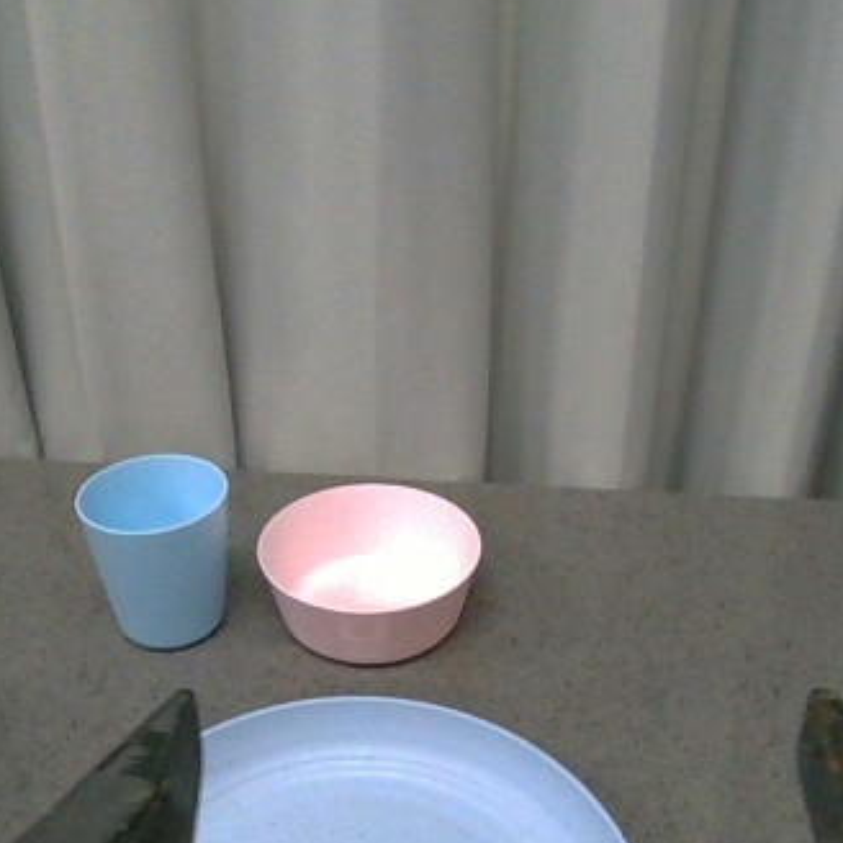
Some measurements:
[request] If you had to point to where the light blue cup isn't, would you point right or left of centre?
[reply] Right.
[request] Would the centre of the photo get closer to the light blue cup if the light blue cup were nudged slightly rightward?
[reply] Yes.
